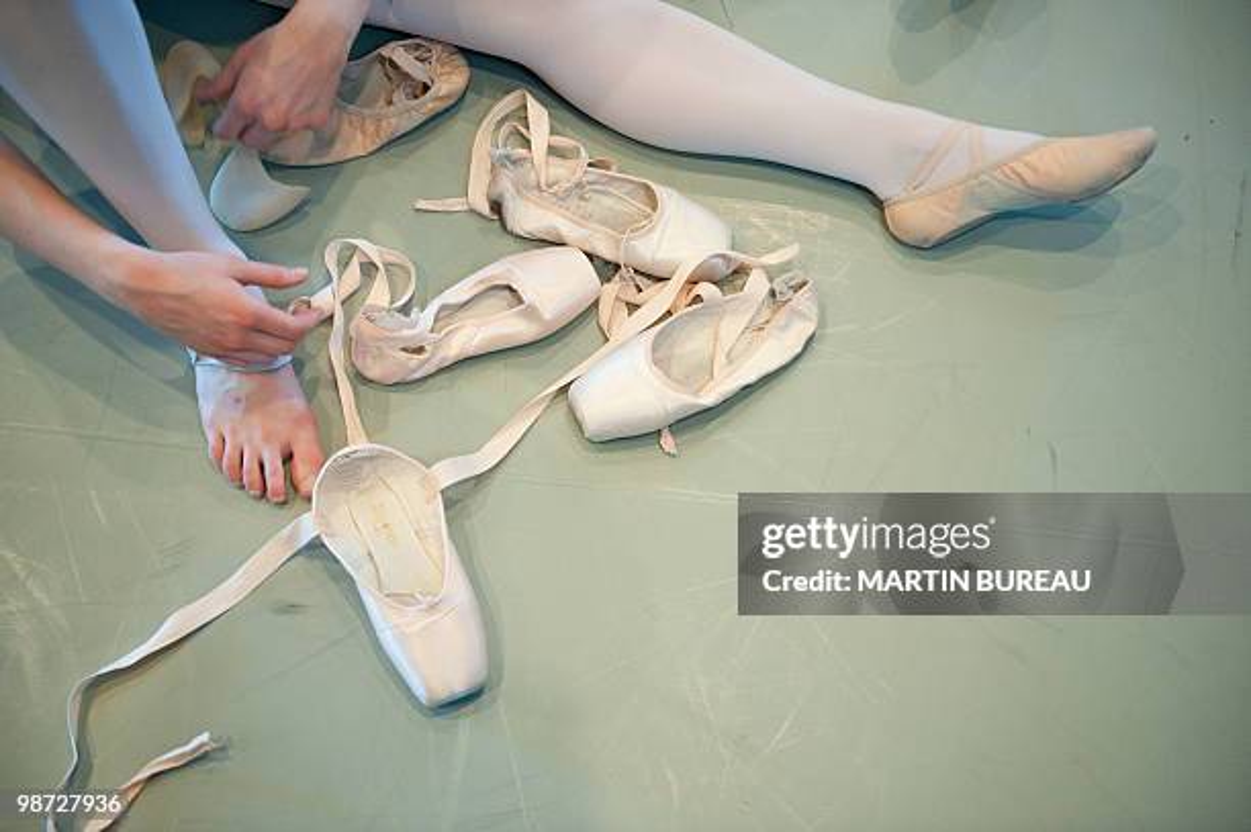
Query: Distance of the pointe shoe at <579, 197> from the lens?
Result: 1.46 m.
Query: what depth is pixel <965, 622> at
Result: 1.37 m.
Query: What distance separates pixel <415, 653> from the camera?
Result: 1.31 m.
